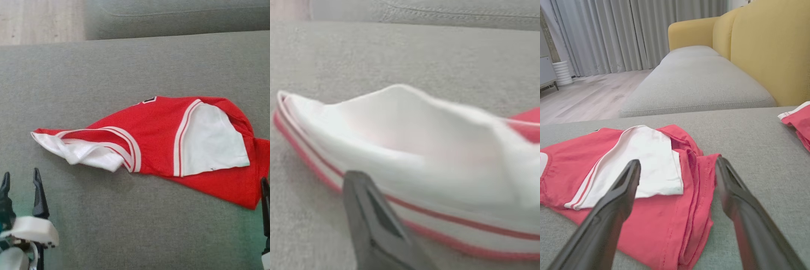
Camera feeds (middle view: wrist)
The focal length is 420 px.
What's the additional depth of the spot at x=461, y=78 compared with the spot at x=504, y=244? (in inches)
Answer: The gap is 5.2 inches.
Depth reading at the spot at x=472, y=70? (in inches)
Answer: The depth is 12.2 inches.
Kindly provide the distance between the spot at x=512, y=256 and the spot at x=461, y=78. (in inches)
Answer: Looks like 5.9 inches.
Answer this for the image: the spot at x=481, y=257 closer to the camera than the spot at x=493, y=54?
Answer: Yes
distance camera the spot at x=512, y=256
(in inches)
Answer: 6.8 inches from the camera.
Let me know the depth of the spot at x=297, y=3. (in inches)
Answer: Somewhere near 58.0 inches.
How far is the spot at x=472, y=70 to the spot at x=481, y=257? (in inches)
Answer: 6.4 inches or so.
